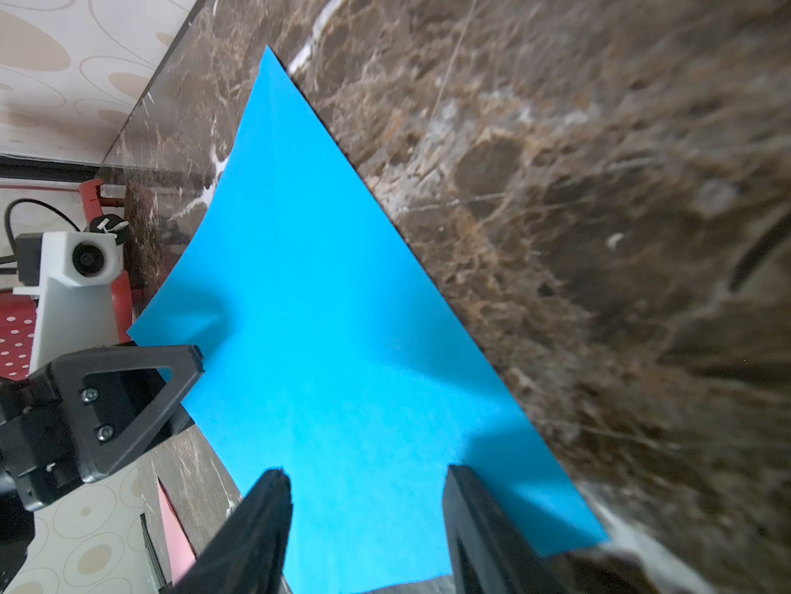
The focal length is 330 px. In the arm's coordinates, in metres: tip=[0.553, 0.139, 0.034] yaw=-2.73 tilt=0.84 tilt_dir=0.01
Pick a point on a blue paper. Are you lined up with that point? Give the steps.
Blue paper: pixel (351, 388)
Going straight down, the gripper lands at: (412, 454)
Offset right in the picture ≈ -0.029 m
Offset up in the picture ≈ 0.013 m
Picture right, in the arm's axes = (cos(yaw), sin(yaw)) = (cos(-2.73), sin(-2.73)) = (-0.916, -0.400)
Picture up, in the arm's axes = (-sin(yaw), cos(yaw)) = (0.400, -0.916)
Move = offset right · picture right + offset up · picture up = -0.029 · (-0.916, -0.400) + 0.013 · (0.400, -0.916) = (0.032, 0.000) m
Target = tip + move = (0.553, 0.139) + (0.032, 0.000) = (0.585, 0.139) m
Distance to move = √(0.032² + 0.000²) = 0.032 m
Lined up (within 0.02 m)? 0.032 ≥ 0.02, so no
